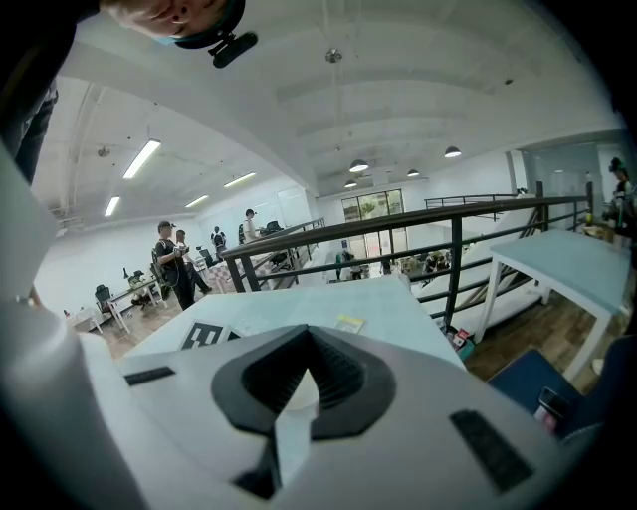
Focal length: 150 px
Depth estimate for the spot at (191,150), please. No need to be exact. Spell it out.
Two hundred fifty-four centimetres.

So how far away from us is the spot at (392,148) in this picture? No need to be exact. Spell it out.
Four hundred thirty-seven centimetres.

What distance separates the spot at (259,199) from the camera? No need to be exact. Spell it out.
Four hundred eighty-two centimetres.

what depth is the spot at (329,171) at
No need to be exact. Spell it out.
Five hundred forty-three centimetres.

how far the spot at (191,150) from the spot at (331,181)
No need to be exact. Spell it out.
Four hundred seventy-seven centimetres.

how far is the spot at (301,168) from the spot at (216,221) in real life
No need to be exact. Spell it out.
Three hundred seventy-six centimetres.

Please verify whether the lens is less than 200 centimetres from the spot at (216,221).
Nope.

Can you measure the spot at (329,171) to the spot at (259,199)? No need to be exact. Spell it out.
Two hundred ninety-one centimetres.

